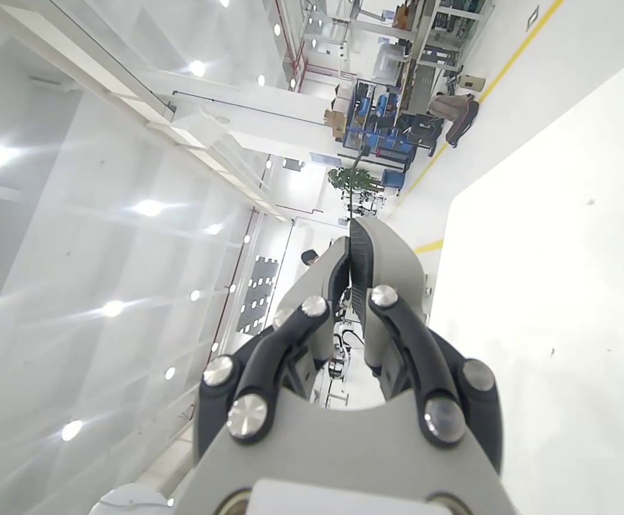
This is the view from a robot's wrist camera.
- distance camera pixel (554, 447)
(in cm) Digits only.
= 29.2
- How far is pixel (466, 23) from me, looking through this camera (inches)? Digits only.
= 109.3
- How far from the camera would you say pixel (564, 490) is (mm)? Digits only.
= 272
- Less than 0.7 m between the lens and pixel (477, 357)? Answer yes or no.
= yes
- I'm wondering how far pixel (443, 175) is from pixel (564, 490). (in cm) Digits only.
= 322.4
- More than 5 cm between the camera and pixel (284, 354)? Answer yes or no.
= yes
